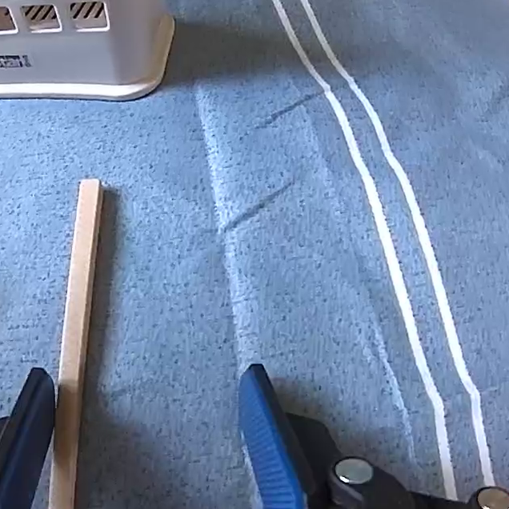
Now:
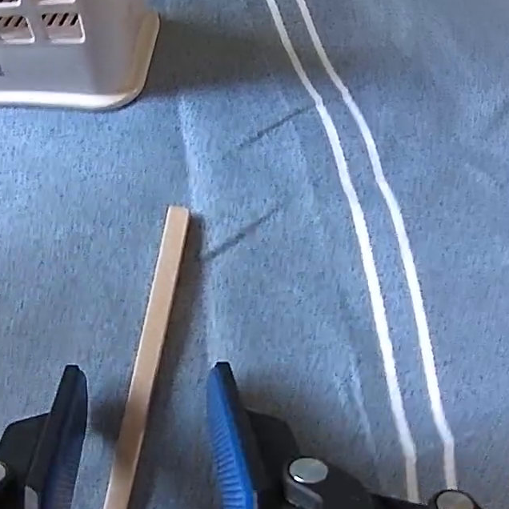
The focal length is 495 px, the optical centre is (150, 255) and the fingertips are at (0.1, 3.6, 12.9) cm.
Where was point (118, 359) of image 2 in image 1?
[144, 321]
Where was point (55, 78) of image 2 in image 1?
[80, 67]
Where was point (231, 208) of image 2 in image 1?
[250, 181]
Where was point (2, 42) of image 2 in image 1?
[31, 32]
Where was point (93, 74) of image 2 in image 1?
[116, 63]
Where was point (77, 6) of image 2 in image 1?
out of view
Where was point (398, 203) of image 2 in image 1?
[408, 176]
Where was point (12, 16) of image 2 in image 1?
[42, 5]
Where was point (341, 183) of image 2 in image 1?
[352, 159]
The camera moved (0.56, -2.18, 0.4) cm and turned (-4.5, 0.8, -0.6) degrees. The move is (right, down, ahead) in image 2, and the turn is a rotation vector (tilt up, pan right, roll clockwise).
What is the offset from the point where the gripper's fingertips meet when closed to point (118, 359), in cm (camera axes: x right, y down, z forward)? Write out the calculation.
In image 1: (144, 321)
Lens distortion: small
With the camera's turn undone = (144, 321) rotated by (4.5, -0.8, 0.6) degrees = (137, 282)
Shift in y = 282 - 359 = -77 px
Pixels from centre = 282 - 255 = 27 px
Depth = (focal length * move down - pixels from centre * move ahead) / shift = (495 * (-2.18) - 27 * 0.4) / (-77) = (-1079.1 - 10.8) / (-77) = -1089.9 / (-77) = 14.2 cm
Right of the camera = (x - centre x) * depth / focal length = (118 - 150) * 14.2 / 495 = -0.9 cm
Down from the camera = (y - centre y) * depth / focal length = (359 - 255) * 14.2 / 495 = 3.0 cm
From the fingertips = (right, down, depth) - fingertips = (-0.9, 3.0, 14.2) - (0.1, 3.6, 12.9) = (-1.0, -0.6, 1.3) cm
Is that point where the fingertips would close? maybe
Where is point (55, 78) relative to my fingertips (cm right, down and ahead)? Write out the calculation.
In image 1: (80, 67)
Lens distortion: noticeable, but triangulation still works here
With the camera's turn undone = (80, 67) rotated by (4.5, -0.8, 0.6) degrees = (73, 20)
Shift in y = 20 - 78 = -58 px
Pixels from centre = 20 - 255 = -235 px
Depth = (focal length * move down - pixels from centre * move ahead) / shift = (495 * (-2.18) - (-235) * 0.4) / (-58) = (-1079.1 - (-94)) / (-58) = -985.1 / (-58) = 17.0 cm
Right of the camera ~ -3.5 cm
Down from the camera ~ -6.5 cm
From the fingertips = (right, down, depth) - fingertips = (-3.5, -6.5, 17.0) - (0.1, 3.6, 12.9) = (-3.6, -10.1, 4.1) cm
Is that point where the fingertips would close? no
